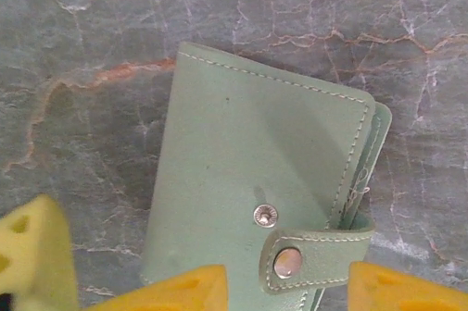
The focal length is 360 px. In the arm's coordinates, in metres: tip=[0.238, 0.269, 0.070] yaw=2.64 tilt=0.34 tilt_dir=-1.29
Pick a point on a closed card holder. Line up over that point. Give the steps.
Closed card holder: pixel (253, 173)
Going straight down, the gripper lands at: (301, 242)
Gap right in the picture ~ -0.021 m
Gap up in the picture ~ 0.016 m
Picture right, in the arm's axes = (cos(yaw), sin(yaw)) = (cos(2.64), sin(2.64)) = (-0.877, 0.481)
Picture up, in the arm's axes = (-sin(yaw), cos(yaw)) = (-0.481, -0.877)
Move = gap right * picture right + gap up * picture up = -0.021 * (-0.877, 0.481) + 0.016 * (-0.481, -0.877) = (0.011, -0.024) m
Target = tip + move = (0.238, 0.269) + (0.011, -0.024) = (0.249, 0.245) m
Distance to move = sqrt(0.011**2 + (-0.024)**2) = 0.026 m
Lined up before moving (within 0.02 m)? 0.026 >= 0.02, so no
